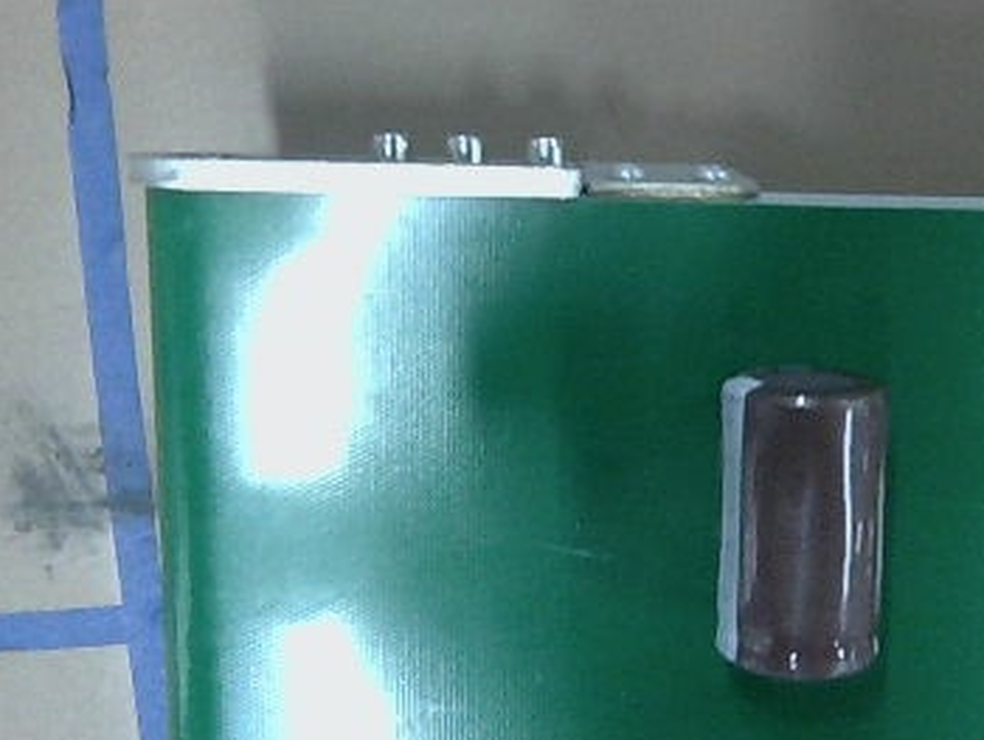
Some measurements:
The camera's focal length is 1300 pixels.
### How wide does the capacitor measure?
approx. 1.2 inches

